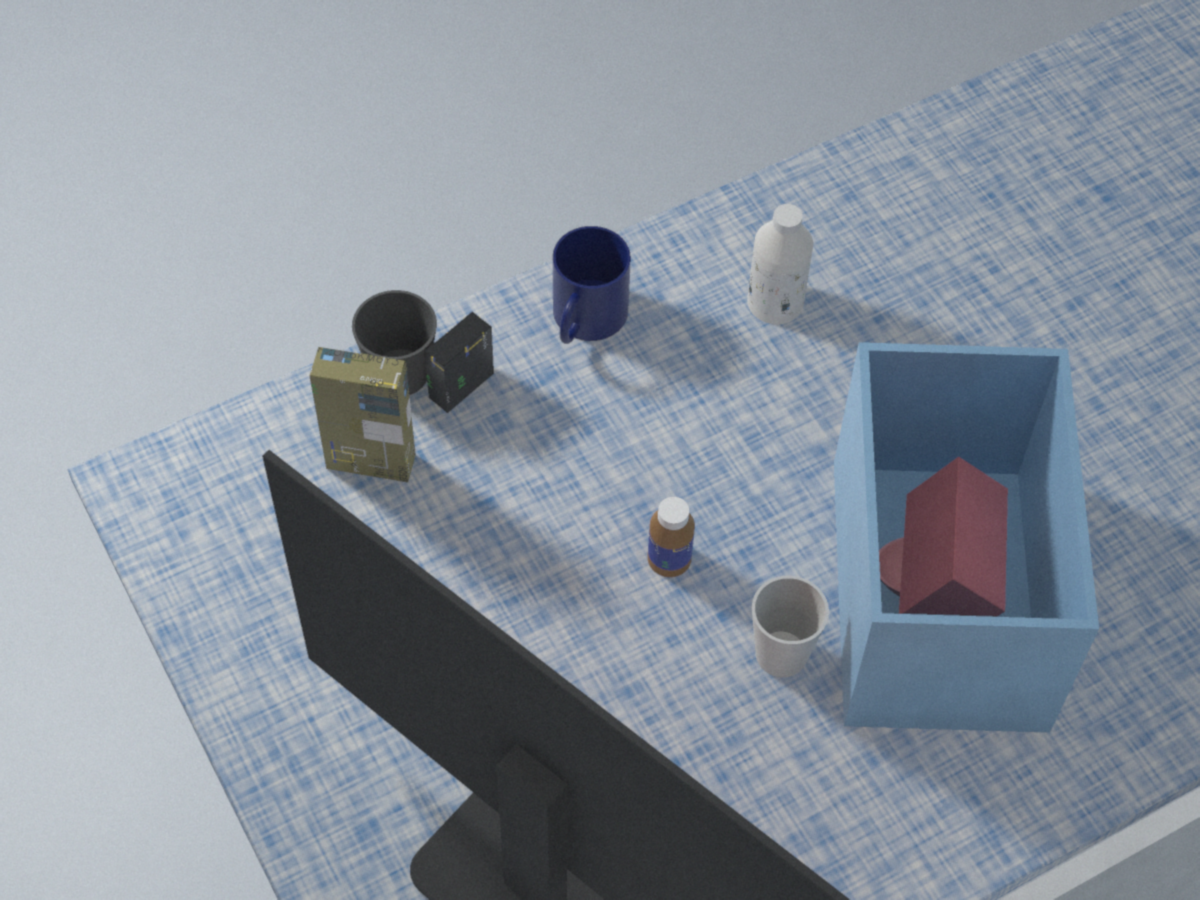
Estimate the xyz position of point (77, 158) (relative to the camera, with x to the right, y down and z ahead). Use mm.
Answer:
(-897, -501, 3616)

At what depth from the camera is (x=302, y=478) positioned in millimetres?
1658

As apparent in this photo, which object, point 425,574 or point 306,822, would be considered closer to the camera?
point 425,574

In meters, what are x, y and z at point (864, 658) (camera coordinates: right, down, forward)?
(0.241, 0.190, 1.915)

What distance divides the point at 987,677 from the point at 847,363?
453 mm

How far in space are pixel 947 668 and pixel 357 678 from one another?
53.9 cm

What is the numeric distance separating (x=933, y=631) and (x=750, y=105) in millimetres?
1990

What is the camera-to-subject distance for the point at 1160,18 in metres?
2.541

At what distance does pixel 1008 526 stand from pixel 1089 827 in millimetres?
329

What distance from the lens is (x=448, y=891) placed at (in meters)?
1.936

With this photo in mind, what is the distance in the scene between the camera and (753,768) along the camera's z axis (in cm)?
201.6

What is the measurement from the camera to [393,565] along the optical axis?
163.4cm

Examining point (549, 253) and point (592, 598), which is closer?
point (592, 598)

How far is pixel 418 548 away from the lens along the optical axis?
2138mm

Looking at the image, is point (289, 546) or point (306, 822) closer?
point (289, 546)

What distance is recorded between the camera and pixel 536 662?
1576 mm

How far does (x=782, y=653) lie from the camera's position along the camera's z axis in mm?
2007
